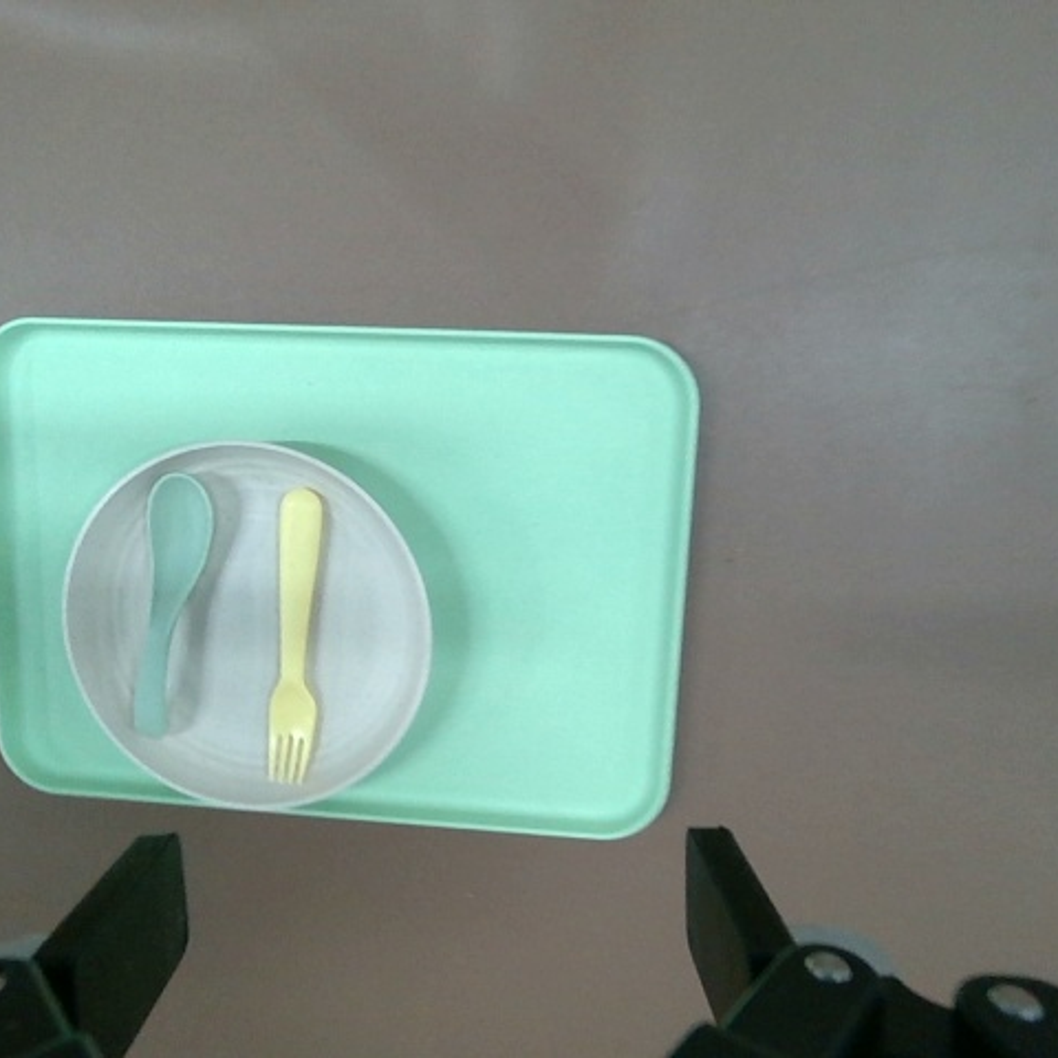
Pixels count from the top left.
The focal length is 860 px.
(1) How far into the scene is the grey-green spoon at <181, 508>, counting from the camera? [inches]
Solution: The depth is 17.4 in.
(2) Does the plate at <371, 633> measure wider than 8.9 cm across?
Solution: Yes
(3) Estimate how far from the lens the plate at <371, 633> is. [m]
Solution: About 0.458 m.
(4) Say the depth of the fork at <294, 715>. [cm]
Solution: I'd say 46.5 cm.
